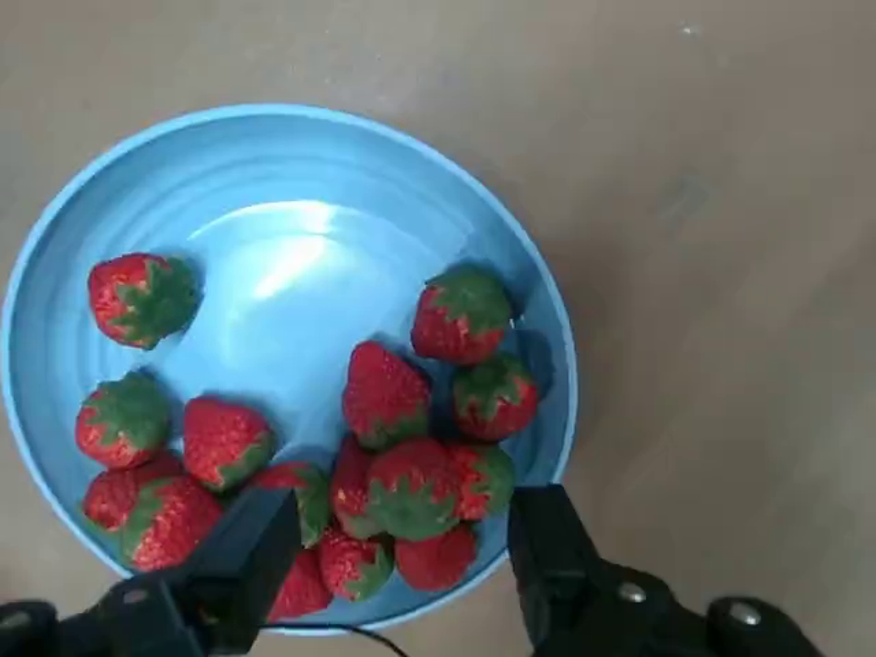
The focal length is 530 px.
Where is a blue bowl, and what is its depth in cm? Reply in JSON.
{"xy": [315, 218], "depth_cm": 18.8}
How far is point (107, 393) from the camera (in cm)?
18.5
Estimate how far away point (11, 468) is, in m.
0.217
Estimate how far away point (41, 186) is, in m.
0.187
